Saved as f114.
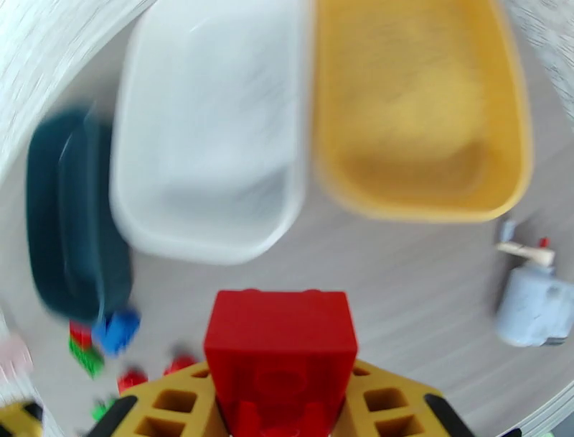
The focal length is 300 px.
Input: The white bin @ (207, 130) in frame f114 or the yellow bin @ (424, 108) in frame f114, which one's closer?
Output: the yellow bin
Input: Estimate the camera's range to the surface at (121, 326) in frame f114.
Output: 28.2 cm
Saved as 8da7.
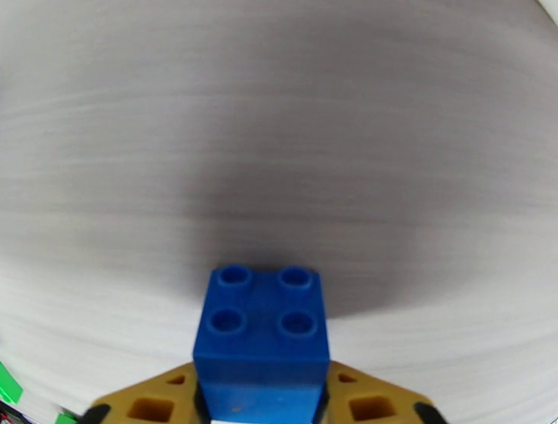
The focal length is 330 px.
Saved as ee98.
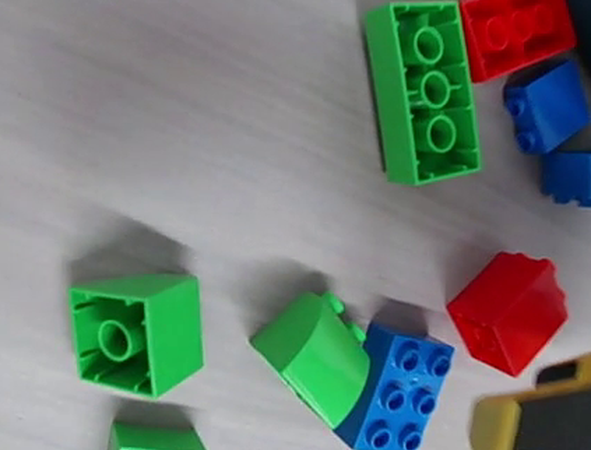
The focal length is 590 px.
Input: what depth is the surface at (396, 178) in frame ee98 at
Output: 21.6 cm
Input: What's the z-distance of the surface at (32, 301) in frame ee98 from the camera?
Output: 17.6 cm
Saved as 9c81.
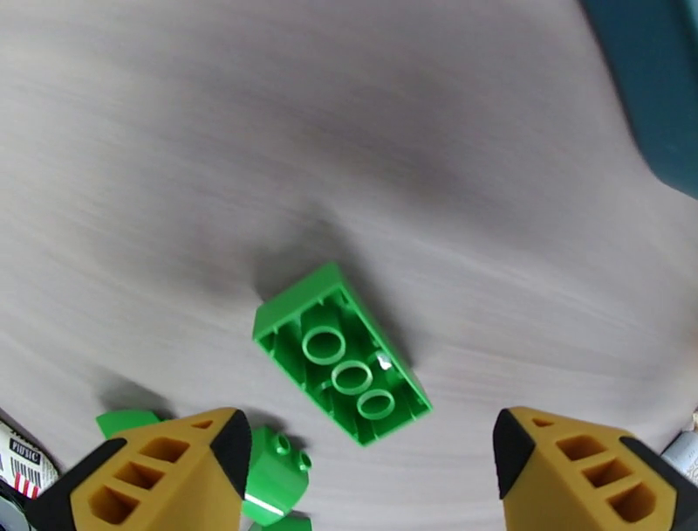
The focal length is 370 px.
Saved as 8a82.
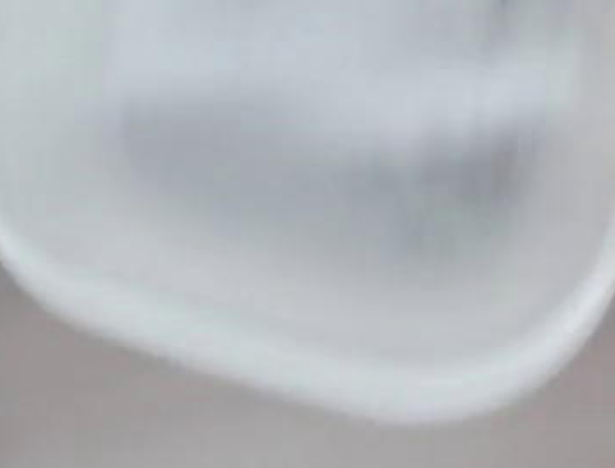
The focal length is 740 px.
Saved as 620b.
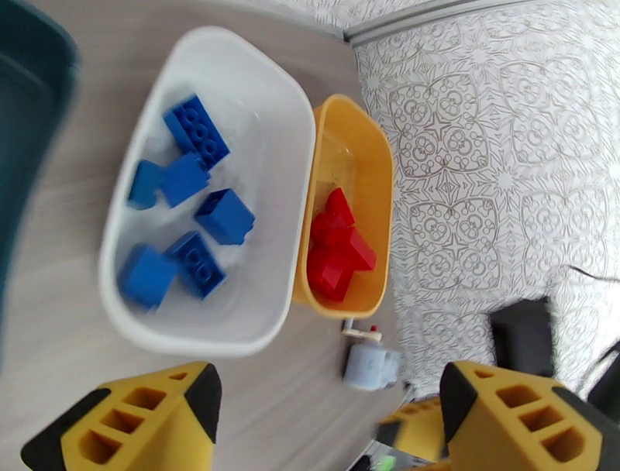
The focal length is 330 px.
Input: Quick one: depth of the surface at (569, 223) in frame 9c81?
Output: 13.3 cm
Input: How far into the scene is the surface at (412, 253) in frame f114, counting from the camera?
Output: 23.9 cm
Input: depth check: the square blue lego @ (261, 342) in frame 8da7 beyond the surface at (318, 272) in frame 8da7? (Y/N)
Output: N
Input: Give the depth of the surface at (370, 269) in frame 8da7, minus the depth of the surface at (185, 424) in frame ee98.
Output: -11.2 cm
